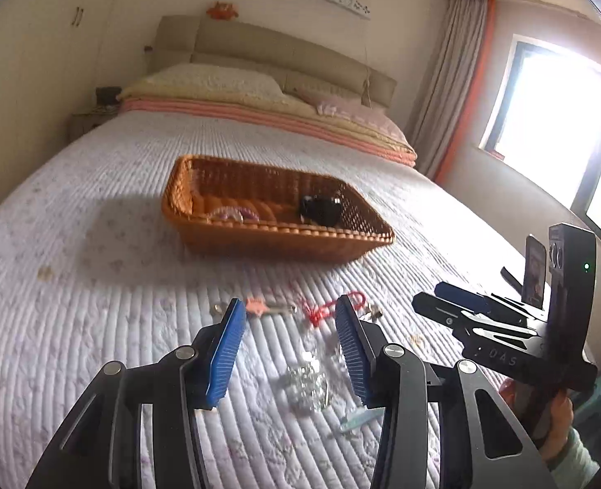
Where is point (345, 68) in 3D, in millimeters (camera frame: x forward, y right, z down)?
(1564, 354, -1327)

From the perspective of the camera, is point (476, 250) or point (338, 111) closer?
point (476, 250)

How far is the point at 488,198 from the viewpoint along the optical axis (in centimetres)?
151.8

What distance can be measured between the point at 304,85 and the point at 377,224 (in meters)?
1.615

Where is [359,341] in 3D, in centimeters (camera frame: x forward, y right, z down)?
(8.7, 2.2, 3.5)

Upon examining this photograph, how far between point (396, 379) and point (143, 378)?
0.080 metres

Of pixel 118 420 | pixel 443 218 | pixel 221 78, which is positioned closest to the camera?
pixel 118 420

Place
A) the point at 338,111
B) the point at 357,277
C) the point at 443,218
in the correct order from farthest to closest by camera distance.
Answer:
1. the point at 338,111
2. the point at 443,218
3. the point at 357,277

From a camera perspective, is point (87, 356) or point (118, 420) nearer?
point (118, 420)

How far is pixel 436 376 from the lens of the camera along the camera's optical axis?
0.067m

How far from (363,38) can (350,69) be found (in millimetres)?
380

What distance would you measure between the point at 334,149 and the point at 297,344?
102.9 centimetres

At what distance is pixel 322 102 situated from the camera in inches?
46.93

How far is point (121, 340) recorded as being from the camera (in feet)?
0.506

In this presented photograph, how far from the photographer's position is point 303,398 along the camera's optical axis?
0.175 metres

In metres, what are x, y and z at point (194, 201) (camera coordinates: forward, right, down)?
(0.332, -0.148, -0.060)

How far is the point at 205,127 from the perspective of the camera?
0.786 metres

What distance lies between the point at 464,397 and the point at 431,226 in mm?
646

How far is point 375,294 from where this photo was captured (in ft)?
1.013

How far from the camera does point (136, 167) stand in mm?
392

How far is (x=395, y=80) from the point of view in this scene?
1.733 metres

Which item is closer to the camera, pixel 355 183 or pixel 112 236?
pixel 112 236

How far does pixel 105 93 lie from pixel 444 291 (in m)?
2.137
